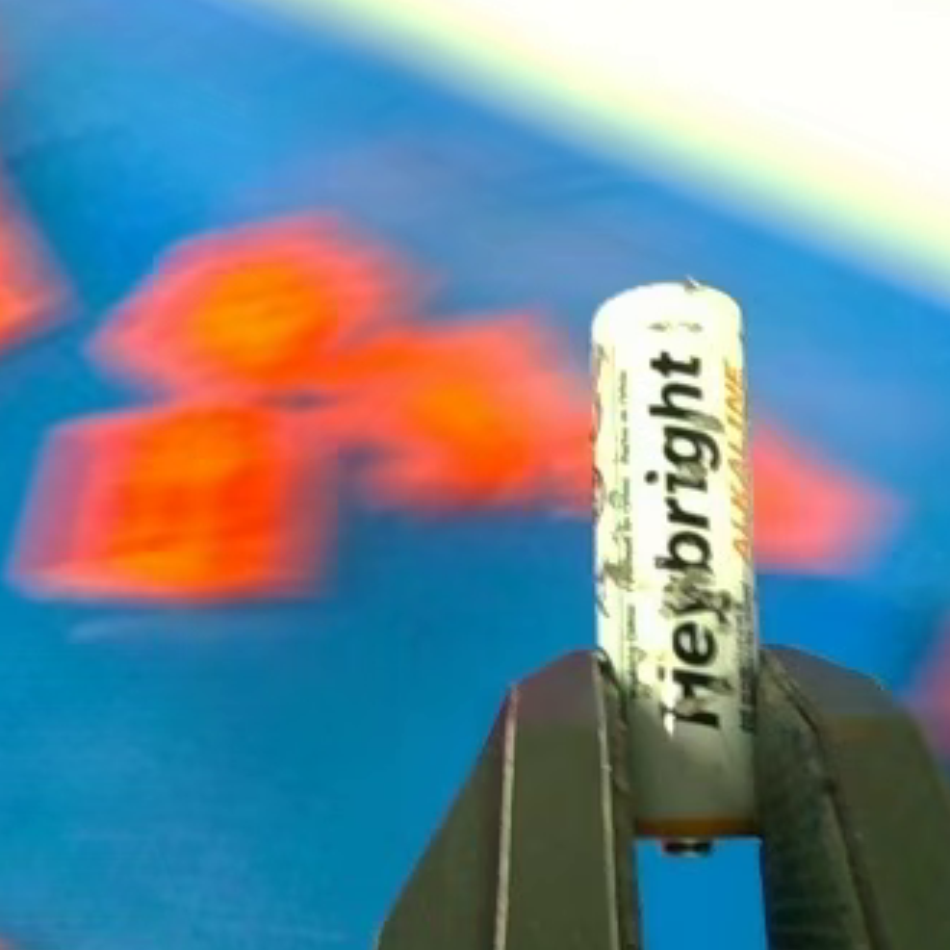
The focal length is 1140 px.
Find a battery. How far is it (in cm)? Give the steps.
Position in the image: (674, 509)
Opposite edges: (595, 568), (750, 560)
Span in pixels = √((750 - 595)² + (568 - 560)²) = 155 px
Actual span ≈ 1.3 cm
Depth = focal length · actual span / span in pixels = 1140 · 1.3 / 155 = 9.6 cm
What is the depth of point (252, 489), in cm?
19.1
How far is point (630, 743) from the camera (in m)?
0.092
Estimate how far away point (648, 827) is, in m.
0.090
